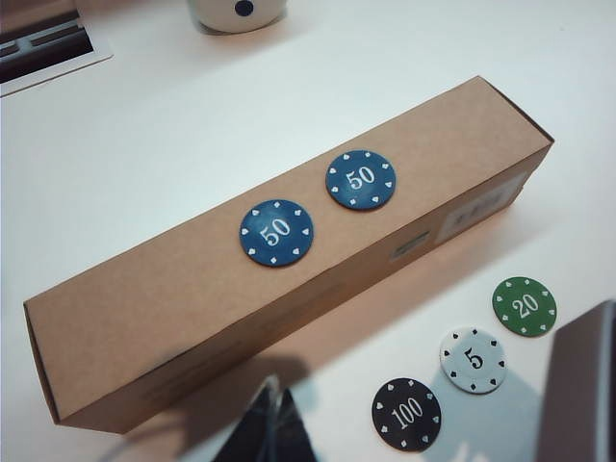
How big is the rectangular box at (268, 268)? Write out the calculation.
Real size ≈ 29.2 cm
Edges: (41, 383), (544, 131)
Apparent size = √((544 − 41)² + (383 − 131)²) = 563 px
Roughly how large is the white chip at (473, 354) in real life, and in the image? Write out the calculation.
Real size ≈ 3.8 cm
Edges: (473, 327), (473, 393)
Apparent size = 393 − 327 = 66 px
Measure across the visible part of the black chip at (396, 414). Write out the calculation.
Real size ≈ 3.9 cm
Edges: (372, 414), (441, 414)
Apparent size = 441 − 372 = 69 px
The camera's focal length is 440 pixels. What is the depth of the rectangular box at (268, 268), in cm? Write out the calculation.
Depth = focal length × real size ÷ apparent size = 440 × 29.2 ÷ 563 = 22.8 cm
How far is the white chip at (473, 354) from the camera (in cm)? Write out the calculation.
Depth = focal length × real size ÷ apparent size = 440 × 3.8 ÷ 66 = 25.3 cm
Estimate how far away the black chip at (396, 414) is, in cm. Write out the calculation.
Depth = focal length × real size ÷ apparent size = 440 × 3.9 ÷ 69 = 24.9 cm
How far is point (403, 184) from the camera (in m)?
0.241
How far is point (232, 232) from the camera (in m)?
0.229
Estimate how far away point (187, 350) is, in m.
0.204
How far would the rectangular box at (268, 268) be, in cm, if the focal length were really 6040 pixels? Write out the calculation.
Depth = focal length × real size ÷ apparent size = 6040 × 29.2 ÷ 563 = 313.3 cm
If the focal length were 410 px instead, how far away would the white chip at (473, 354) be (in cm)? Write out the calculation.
Depth = focal length × real size ÷ apparent size = 410 × 3.8 ÷ 66 = 23.6 cm
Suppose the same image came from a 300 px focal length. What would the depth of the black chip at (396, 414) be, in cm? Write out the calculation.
Depth = focal length × real size ÷ apparent size = 300 × 3.9 ÷ 69 = 17.0 cm
